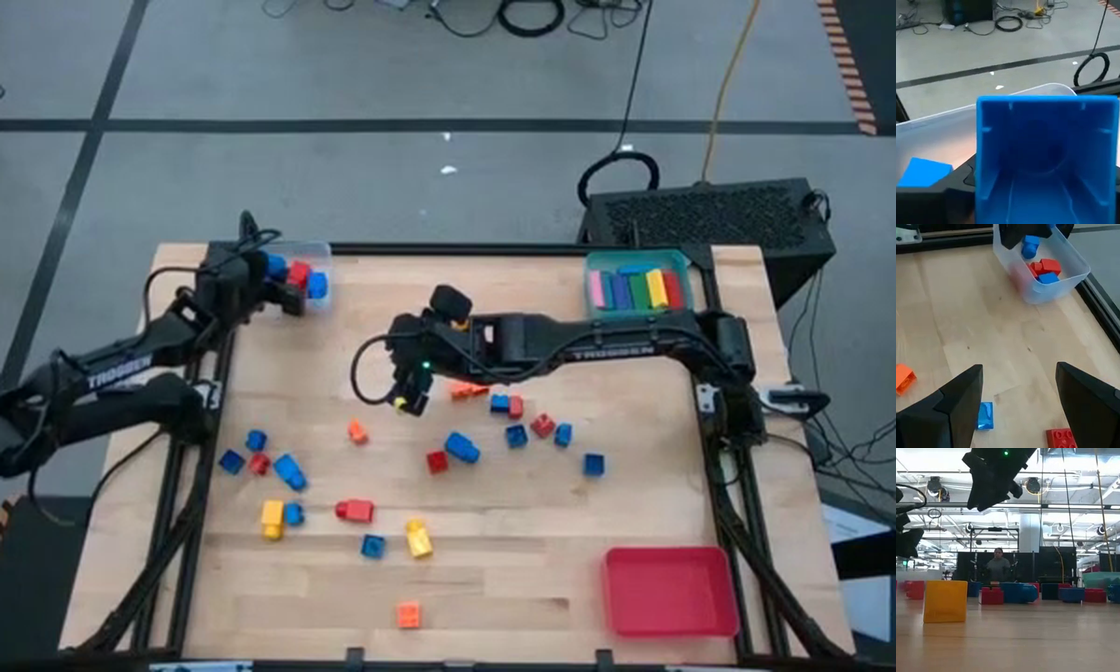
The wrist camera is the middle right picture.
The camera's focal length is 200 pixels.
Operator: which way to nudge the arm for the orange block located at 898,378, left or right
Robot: left
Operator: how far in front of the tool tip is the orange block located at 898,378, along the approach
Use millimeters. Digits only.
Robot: 119
